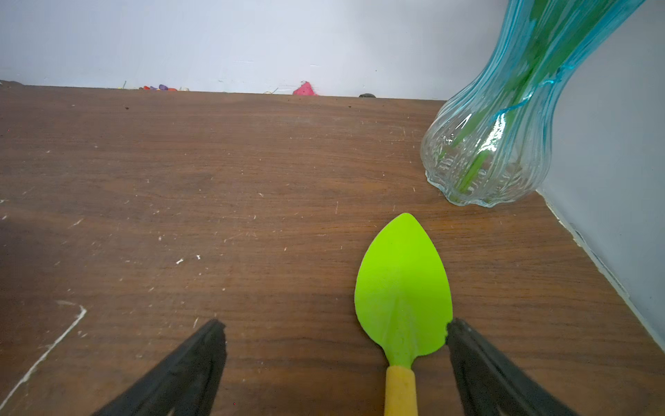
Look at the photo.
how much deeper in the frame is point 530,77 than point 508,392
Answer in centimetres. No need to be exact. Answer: 10 centimeters, approximately.
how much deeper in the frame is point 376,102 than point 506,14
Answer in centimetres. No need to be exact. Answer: 23 centimeters, approximately.
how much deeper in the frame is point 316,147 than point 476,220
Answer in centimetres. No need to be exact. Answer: 7 centimeters, approximately.
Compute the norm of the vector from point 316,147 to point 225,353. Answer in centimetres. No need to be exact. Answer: It comes to 24 centimeters.
